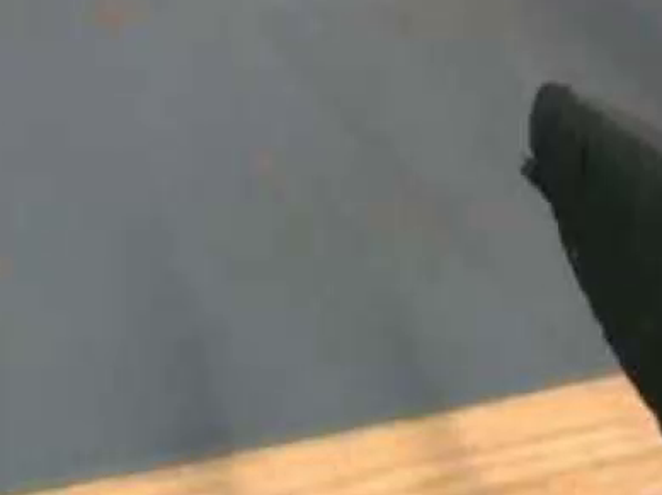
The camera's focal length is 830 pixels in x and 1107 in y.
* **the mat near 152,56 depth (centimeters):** 24.2
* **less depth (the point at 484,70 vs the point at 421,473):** point at 421,473
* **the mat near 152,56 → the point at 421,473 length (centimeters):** 11.7
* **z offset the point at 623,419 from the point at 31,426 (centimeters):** 6.2
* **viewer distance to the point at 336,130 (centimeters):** 25.1
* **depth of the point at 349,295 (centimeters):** 21.4
